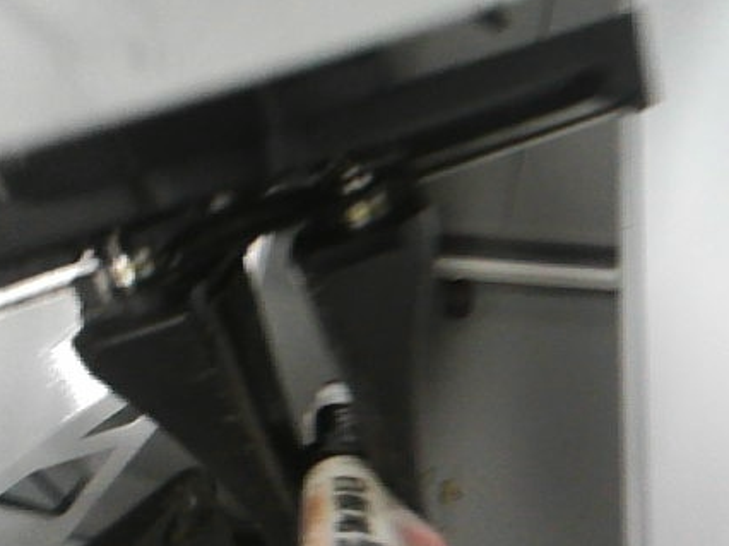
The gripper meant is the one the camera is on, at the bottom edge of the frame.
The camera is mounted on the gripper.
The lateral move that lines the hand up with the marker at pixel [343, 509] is 3 cm to the left.
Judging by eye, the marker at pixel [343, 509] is 15 cm from the camera.
